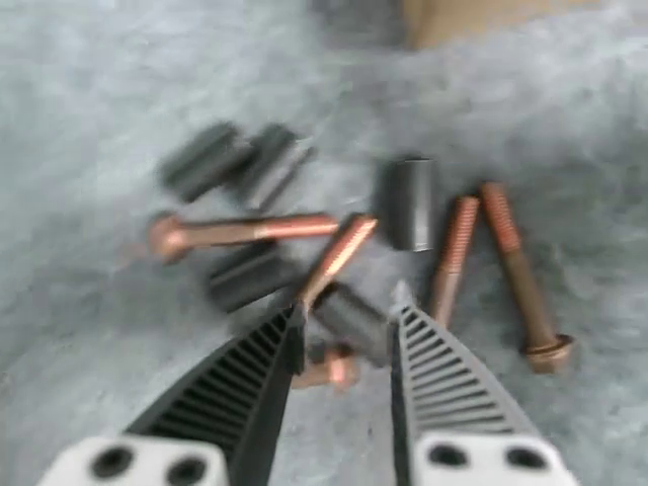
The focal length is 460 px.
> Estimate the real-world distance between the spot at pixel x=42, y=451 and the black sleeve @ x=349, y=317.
About 0.156 meters
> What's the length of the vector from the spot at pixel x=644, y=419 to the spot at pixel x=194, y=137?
About 0.213 meters
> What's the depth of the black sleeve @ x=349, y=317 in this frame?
About 0.181 meters
